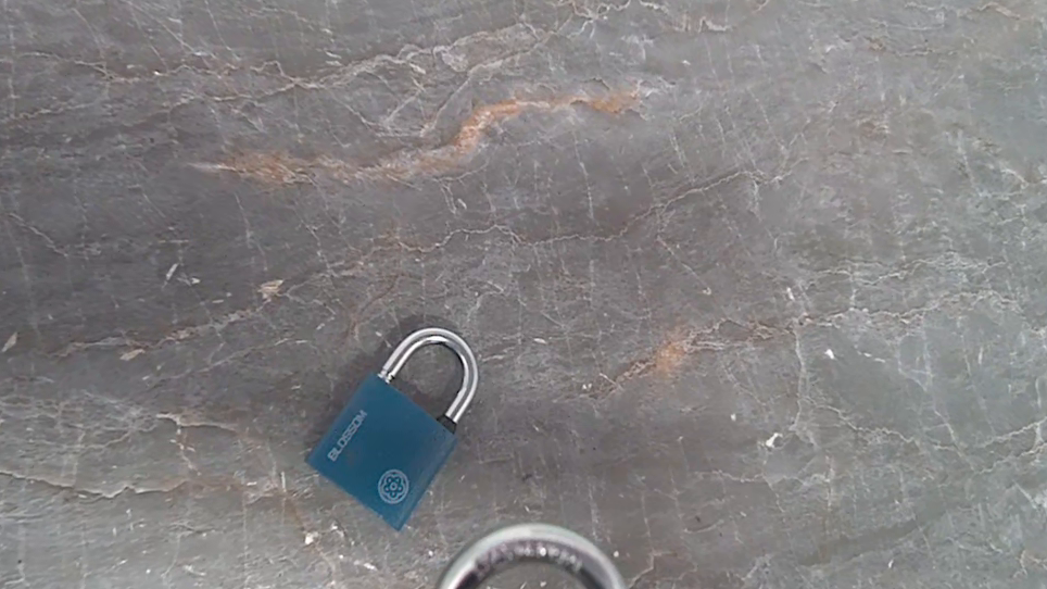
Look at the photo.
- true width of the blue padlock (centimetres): 3.6
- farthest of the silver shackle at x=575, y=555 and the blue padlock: blue padlock
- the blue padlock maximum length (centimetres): 6.2
